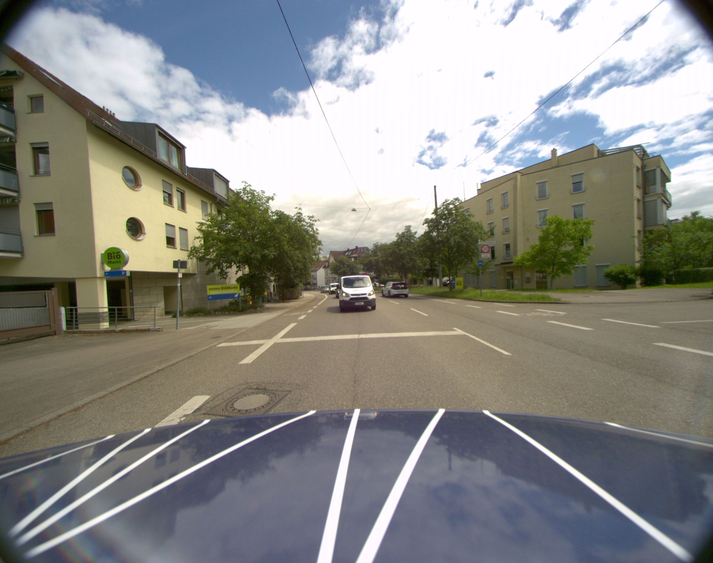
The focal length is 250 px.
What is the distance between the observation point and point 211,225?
60.9ft

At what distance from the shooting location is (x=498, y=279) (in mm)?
29945

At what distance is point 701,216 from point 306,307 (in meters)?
52.9

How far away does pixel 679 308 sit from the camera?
10055 mm

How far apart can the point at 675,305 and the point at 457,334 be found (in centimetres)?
1099

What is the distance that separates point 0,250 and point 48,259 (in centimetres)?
134

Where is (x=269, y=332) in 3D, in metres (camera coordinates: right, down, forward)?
(-3.29, 1.80, 9.31)

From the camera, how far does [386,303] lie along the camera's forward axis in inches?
735

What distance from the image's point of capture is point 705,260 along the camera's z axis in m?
20.2

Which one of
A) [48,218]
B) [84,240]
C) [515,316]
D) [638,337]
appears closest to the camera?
[638,337]

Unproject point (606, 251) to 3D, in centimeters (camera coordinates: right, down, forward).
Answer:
(2283, -297, 2301)

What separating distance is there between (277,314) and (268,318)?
81.7 inches

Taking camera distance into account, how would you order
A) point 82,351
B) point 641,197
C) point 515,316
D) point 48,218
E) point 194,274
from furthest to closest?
point 641,197 → point 194,274 → point 48,218 → point 515,316 → point 82,351

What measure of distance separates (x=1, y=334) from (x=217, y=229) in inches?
472

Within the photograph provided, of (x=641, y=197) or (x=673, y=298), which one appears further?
(x=641, y=197)

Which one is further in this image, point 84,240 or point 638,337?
point 84,240

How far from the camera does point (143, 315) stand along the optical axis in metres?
15.6

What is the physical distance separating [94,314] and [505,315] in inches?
736

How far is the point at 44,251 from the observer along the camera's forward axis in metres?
11.5

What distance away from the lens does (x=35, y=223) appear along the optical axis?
11527 millimetres

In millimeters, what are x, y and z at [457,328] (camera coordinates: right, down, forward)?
(3384, 1497, 8518)

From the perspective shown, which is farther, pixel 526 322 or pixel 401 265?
pixel 401 265

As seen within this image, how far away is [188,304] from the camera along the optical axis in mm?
18151
